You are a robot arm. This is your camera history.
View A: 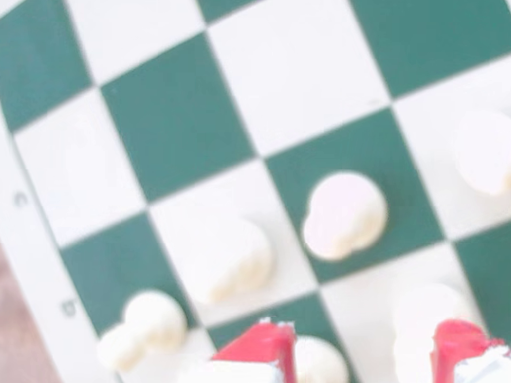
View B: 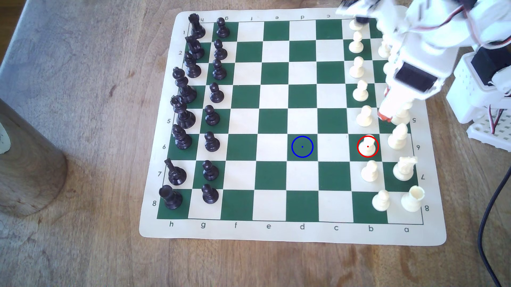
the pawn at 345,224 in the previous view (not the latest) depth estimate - 0.166 m
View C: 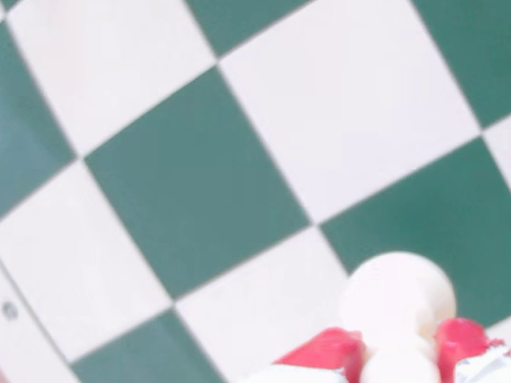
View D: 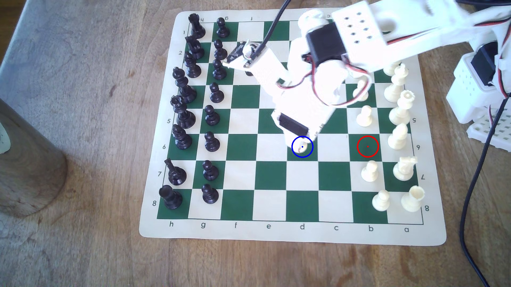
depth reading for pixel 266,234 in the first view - 0.190 m
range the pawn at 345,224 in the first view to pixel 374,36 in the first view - 0.048 m
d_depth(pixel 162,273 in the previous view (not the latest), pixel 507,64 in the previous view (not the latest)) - 0.028 m
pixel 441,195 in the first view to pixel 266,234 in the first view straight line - 0.047 m
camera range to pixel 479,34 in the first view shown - 0.165 m
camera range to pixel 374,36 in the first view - 0.173 m
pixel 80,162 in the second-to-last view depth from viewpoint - 0.148 m
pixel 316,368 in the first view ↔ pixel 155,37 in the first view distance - 0.100 m
